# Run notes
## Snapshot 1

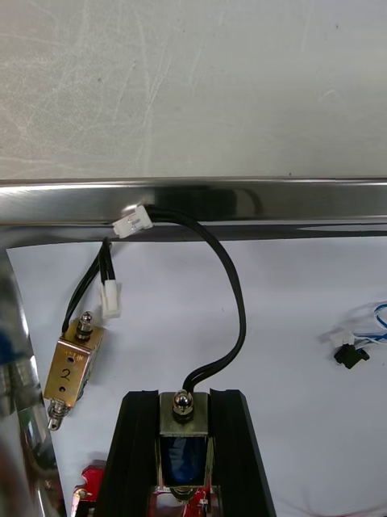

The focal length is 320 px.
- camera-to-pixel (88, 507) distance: 6 in.
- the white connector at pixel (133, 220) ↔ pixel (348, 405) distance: 5 in.
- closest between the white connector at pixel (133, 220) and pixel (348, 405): The white connector at pixel (133, 220).
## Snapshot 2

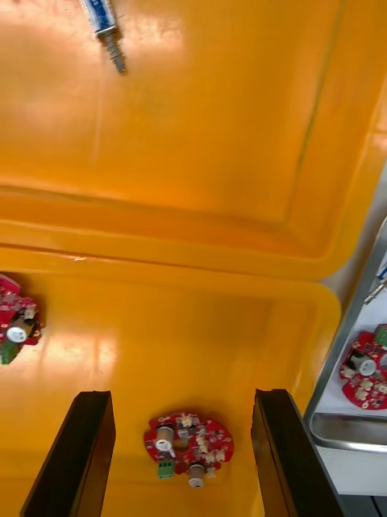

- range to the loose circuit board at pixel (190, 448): 13 in.
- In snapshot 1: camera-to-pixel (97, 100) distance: 4 in.
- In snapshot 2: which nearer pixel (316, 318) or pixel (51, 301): Pixel (316, 318).
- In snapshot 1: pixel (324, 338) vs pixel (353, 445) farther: Pixel (353, 445).
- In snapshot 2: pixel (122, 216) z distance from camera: 9 in.
